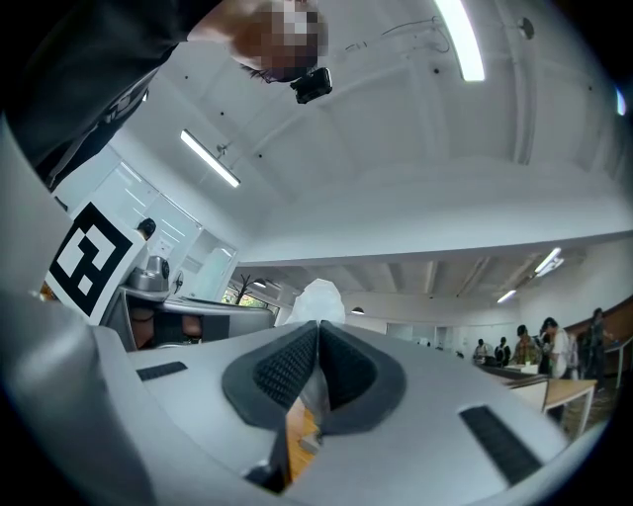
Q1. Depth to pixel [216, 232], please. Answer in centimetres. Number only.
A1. 295.3

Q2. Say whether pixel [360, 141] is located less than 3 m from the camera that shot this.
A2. Yes

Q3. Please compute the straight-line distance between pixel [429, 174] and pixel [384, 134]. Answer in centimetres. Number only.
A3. 85.1

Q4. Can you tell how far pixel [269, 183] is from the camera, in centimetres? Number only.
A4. 294.9

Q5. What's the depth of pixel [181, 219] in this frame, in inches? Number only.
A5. 98.6

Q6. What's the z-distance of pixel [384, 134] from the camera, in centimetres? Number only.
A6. 167.4

